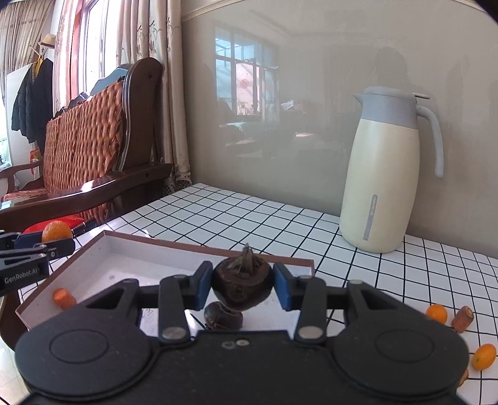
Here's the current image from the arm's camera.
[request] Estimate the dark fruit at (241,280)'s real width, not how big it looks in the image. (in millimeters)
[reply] Around 35 mm
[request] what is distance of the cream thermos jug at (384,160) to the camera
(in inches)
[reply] Around 11.7 in
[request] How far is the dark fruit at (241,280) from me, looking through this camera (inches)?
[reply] Around 4.9 in
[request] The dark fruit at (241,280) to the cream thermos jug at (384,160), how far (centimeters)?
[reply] Around 29.7 cm
